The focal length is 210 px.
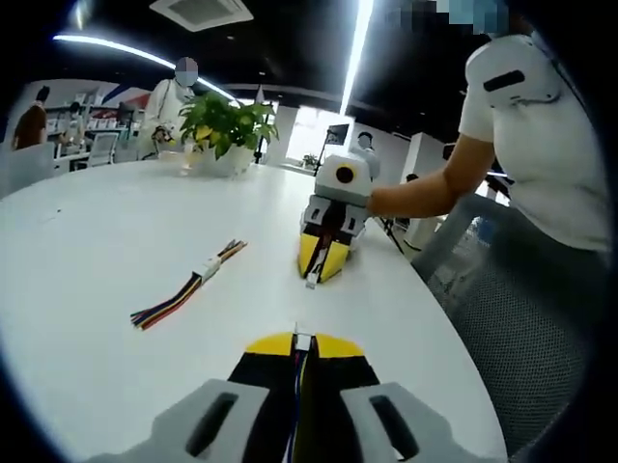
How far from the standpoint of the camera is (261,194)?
50.9cm

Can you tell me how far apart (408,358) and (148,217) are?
341 mm

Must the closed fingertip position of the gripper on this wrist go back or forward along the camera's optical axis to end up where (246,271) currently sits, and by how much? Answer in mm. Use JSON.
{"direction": "forward", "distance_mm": 59}

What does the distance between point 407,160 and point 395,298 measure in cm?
558.9

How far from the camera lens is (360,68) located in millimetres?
2465

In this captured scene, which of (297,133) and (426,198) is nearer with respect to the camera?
(426,198)

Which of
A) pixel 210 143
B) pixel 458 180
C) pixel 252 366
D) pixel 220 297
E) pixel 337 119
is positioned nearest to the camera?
pixel 252 366

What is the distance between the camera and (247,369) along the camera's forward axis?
0.212 feet

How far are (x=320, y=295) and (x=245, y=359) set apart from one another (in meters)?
0.111

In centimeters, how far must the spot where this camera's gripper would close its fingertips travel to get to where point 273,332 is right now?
2.2

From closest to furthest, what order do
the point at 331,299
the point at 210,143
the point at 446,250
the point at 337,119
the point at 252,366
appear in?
1. the point at 252,366
2. the point at 331,299
3. the point at 446,250
4. the point at 210,143
5. the point at 337,119

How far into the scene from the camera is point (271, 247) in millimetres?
246

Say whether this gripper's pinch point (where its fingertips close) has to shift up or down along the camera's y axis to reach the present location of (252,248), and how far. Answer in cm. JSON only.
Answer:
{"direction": "up", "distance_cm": 4.0}

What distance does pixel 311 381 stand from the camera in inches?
3.57

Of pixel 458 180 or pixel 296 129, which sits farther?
pixel 296 129

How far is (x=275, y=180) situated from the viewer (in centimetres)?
83.8

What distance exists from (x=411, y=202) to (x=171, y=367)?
15.72 inches

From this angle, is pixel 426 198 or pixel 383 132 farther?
pixel 383 132

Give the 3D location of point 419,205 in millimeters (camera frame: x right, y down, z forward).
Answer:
(214, -62, 338)

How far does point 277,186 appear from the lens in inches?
27.14

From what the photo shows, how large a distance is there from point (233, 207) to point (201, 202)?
66mm

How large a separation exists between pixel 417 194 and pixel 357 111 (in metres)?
5.258

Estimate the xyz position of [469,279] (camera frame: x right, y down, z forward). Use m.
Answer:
(0.221, 0.055, 0.206)

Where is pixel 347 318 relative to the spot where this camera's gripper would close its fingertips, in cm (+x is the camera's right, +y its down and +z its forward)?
(3.6, 1.5, 3.1)

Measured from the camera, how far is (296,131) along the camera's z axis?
4776 millimetres

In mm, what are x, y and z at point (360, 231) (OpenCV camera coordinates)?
(66, -8, 240)

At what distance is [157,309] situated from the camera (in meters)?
0.105
